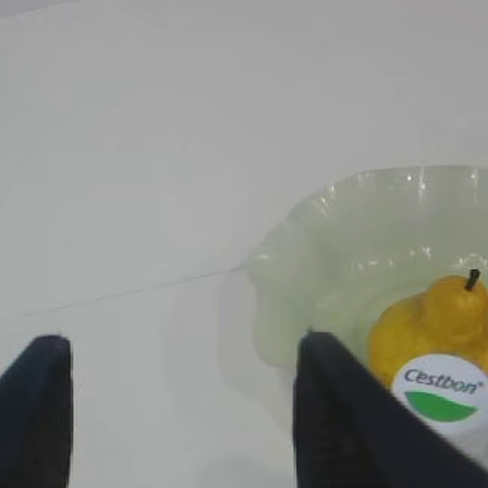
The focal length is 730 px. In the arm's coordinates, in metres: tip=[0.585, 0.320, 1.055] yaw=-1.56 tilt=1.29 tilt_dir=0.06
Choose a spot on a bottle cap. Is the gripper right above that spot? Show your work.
Bottle cap: pixel (445, 389)
Going straight down, the gripper lands: below the picture
Gap right in the picture ~ 0.069 m
Gap up in the picture ~ 0.076 m
Picture right, in the arm's axes = (cos(yaw), sin(yaw)) = (cos(-1.56), sin(-1.56)) = (0.011, -1.000)
Picture up, in the arm's axes = (-sin(yaw), cos(yaw)) = (1.000, 0.011)
Move = gap right * picture right + gap up * picture up = 0.069 * (0.011, -1.000) + 0.076 * (1.000, 0.011) = (0.077, -0.068) m
Target = tip + move = (0.585, 0.320) + (0.077, -0.068) = (0.662, 0.252) m
Distance to move = sqrt(0.077**2 + (-0.068)**2) = 0.103 m
Lined up (within 0.02 m)? 0.103 >= 0.02, so no
